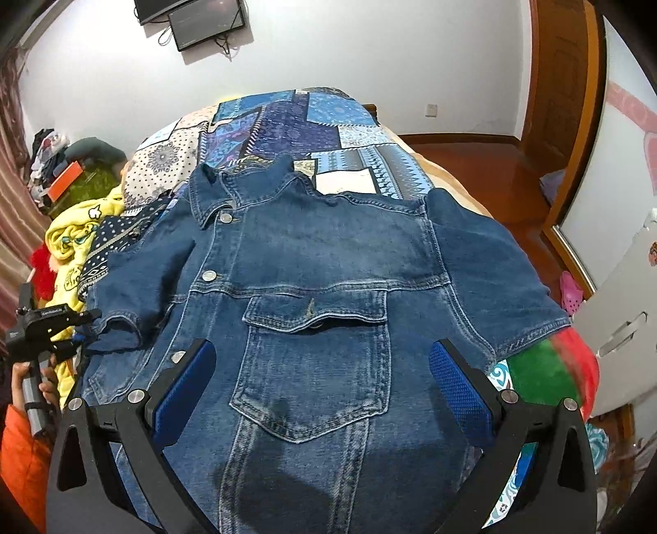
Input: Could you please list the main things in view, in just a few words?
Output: Denim jacket, patchwork quilt, clothes, gripper, door, curtain
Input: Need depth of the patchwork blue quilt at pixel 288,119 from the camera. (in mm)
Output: roughly 548 mm
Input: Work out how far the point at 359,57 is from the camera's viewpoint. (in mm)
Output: roughly 1053 mm
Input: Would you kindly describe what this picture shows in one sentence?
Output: A short-sleeved denim garment is held spread out in front of a gripper in a bedroom, with a patchwork-covered bed, piles of clothes and an open wooden door behind it.
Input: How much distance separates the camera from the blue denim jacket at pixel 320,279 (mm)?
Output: roughly 254 mm
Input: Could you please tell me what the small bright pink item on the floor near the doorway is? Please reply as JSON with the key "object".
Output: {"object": "shoe"}
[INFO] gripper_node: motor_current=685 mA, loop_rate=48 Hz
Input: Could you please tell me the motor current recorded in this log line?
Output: 685 mA
